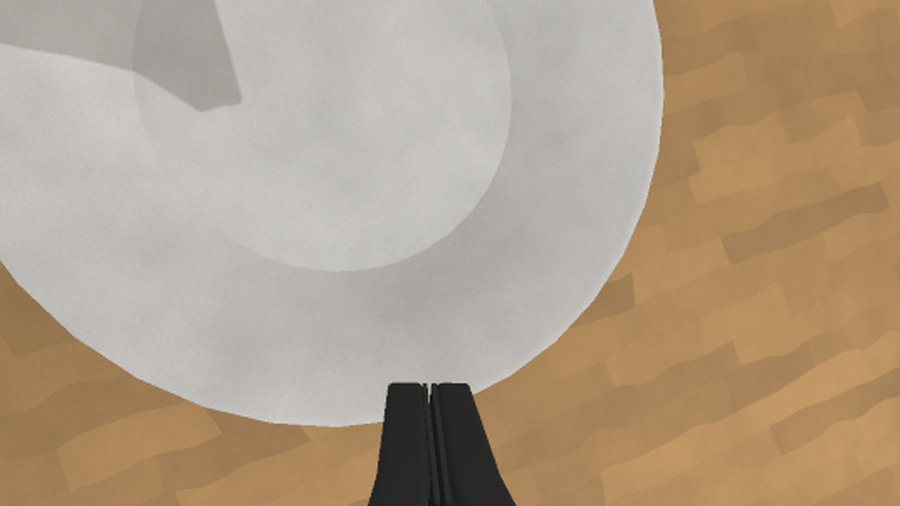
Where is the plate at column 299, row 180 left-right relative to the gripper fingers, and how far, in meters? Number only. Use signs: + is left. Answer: +0.035
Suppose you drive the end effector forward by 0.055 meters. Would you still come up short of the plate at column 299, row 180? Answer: yes
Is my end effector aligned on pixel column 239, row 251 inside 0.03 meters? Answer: no
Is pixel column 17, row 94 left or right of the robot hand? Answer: left
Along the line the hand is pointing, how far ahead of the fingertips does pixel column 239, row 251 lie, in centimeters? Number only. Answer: 8.1
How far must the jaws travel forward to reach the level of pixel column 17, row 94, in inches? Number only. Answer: 3.4
